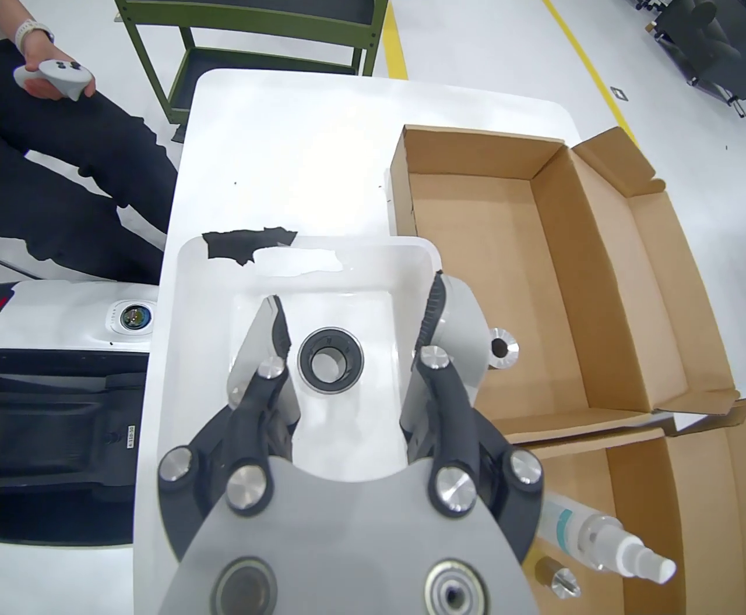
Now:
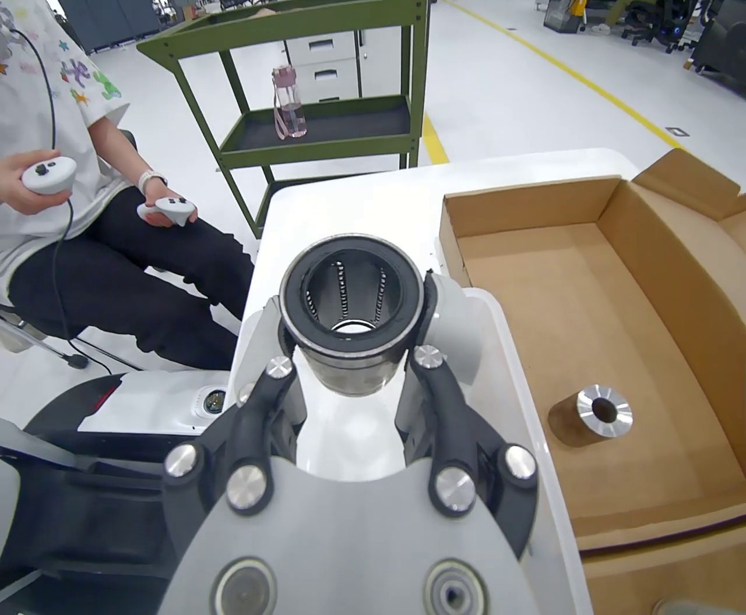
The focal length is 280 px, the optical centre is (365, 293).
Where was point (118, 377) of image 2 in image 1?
[8, 287]
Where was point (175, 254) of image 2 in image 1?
[65, 137]
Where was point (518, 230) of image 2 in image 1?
[465, 175]
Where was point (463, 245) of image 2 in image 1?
[414, 183]
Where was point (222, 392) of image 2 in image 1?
[143, 309]
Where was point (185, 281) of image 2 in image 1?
[81, 173]
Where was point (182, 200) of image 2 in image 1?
[74, 65]
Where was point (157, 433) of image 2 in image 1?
[67, 348]
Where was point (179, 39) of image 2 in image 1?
out of view
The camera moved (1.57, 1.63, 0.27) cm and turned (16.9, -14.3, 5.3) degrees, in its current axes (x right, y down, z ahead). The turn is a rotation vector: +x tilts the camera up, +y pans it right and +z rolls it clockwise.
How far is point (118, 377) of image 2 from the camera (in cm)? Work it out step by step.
Same point in image 1: (8, 287)
Lens distortion: too large to triangulate
Depth by eye ≈ 59.4 cm
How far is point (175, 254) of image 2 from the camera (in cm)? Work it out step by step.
Same point in image 1: (65, 137)
Lens distortion: too large to triangulate
Depth by eye ≈ 58.4 cm
